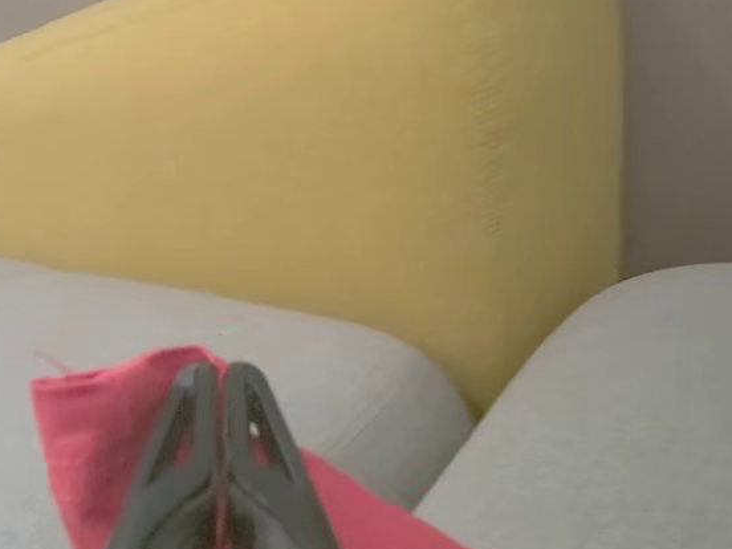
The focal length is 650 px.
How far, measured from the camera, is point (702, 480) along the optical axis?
0.354 m

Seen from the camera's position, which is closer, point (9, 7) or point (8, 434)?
point (8, 434)

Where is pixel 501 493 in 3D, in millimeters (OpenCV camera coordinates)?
(74, 121, 371)

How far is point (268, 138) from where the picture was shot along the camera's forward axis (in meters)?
0.666

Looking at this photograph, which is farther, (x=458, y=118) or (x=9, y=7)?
(x=9, y=7)

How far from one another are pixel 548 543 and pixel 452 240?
1.075 ft

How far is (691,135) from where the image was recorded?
77.7 centimetres

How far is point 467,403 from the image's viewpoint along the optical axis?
0.661 meters

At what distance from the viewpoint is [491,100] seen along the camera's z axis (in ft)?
1.888

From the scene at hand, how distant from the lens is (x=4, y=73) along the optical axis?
95.1 centimetres

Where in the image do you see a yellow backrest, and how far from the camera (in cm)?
(296, 117), 63.7 cm

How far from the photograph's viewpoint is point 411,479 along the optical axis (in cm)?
50.5

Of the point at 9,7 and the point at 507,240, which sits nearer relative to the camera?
the point at 507,240

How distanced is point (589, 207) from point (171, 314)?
1.465 ft

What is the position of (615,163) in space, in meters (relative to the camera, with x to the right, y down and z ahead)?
(0.260, -0.116, 0.778)

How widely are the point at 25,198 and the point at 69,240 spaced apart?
0.385 ft

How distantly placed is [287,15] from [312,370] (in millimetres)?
326

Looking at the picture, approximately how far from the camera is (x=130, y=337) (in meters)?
0.634
